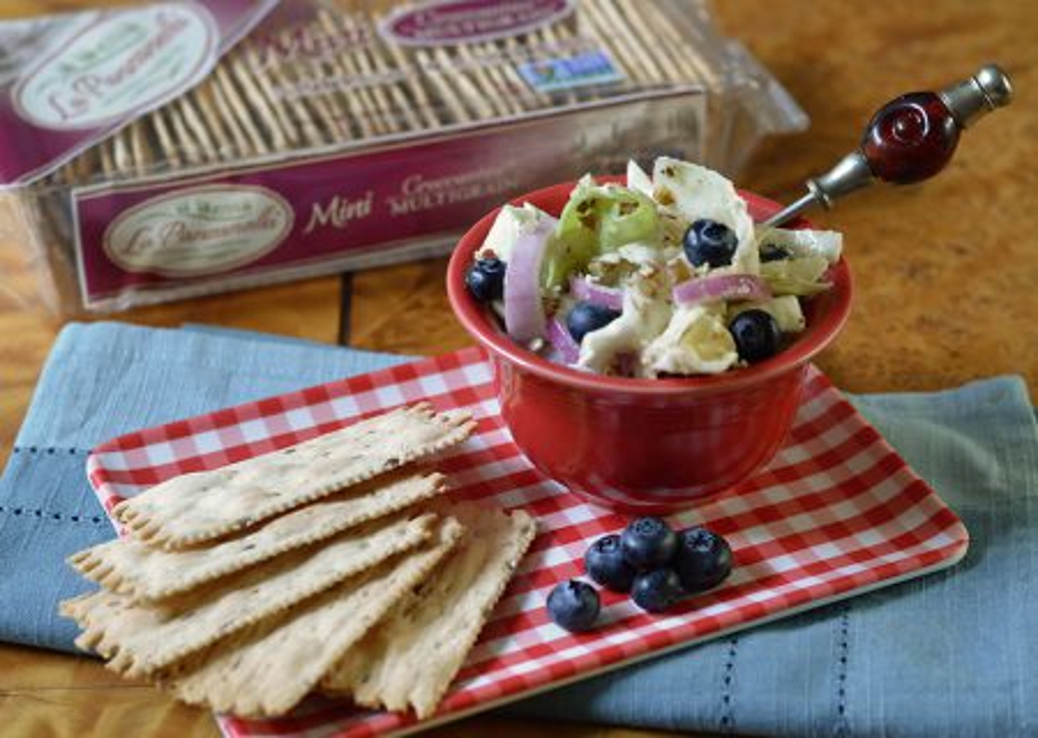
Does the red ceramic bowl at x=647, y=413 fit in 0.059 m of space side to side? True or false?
false
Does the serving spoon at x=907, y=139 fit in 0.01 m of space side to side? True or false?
false
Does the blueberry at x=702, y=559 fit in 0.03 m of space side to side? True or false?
true
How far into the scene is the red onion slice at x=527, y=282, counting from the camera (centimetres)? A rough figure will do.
The red onion slice at x=527, y=282 sits about 65 cm away.
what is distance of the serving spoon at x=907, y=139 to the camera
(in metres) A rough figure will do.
The serving spoon at x=907, y=139 sits about 0.66 m away.
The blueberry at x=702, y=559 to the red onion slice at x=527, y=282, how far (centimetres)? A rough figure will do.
9 cm or so.
